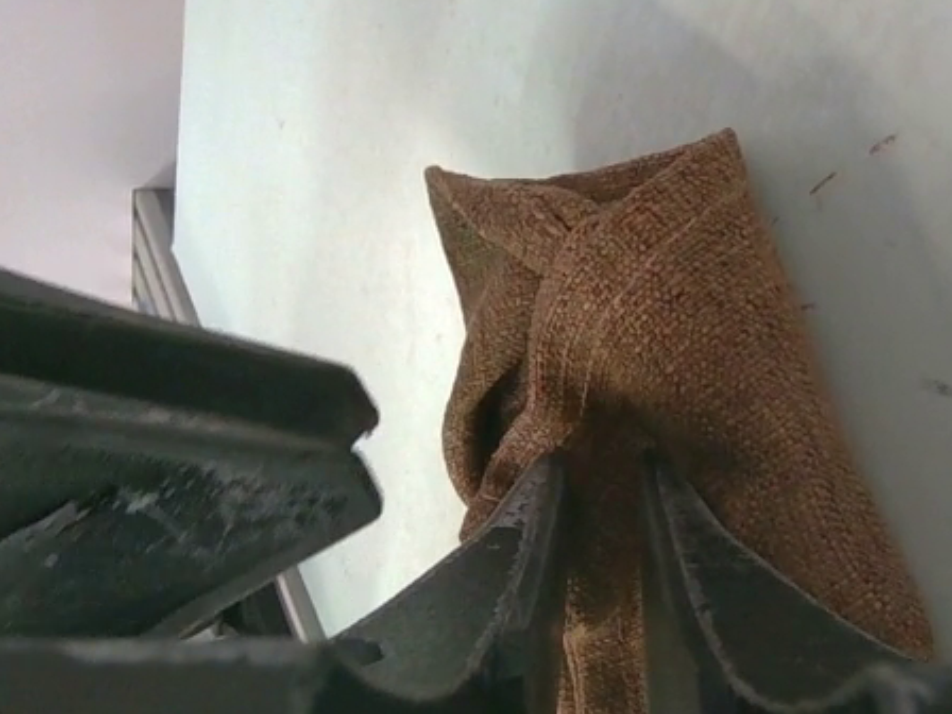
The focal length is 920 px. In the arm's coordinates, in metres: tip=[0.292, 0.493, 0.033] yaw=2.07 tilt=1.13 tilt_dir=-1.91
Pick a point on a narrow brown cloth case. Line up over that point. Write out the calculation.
Narrow brown cloth case: pixel (640, 345)
Where the gripper would land: (686, 453)
Error right in the picture ≈ 0.027 m (measured parallel to the ground, though from here the point appears left of the landing spot)
Error up in the picture ≈ 0.024 m
Picture right, in the arm's axes = (cos(yaw), sin(yaw)) = (cos(2.07), sin(2.07)) = (-0.479, 0.878)
Picture up, in the arm's axes = (-sin(yaw), cos(yaw)) = (-0.878, -0.479)
Move = error right * picture right + error up * picture up = 0.027 * (-0.479, 0.878) + 0.024 * (-0.878, -0.479) = (-0.034, 0.012) m
Target = tip + move = (0.292, 0.493) + (-0.034, 0.012) = (0.258, 0.505) m
Distance to move = sqrt((-0.034)^2 + 0.012^2) = 0.036 m
Already lined up (within 0.02 m)? 0.036 >= 0.02, so no
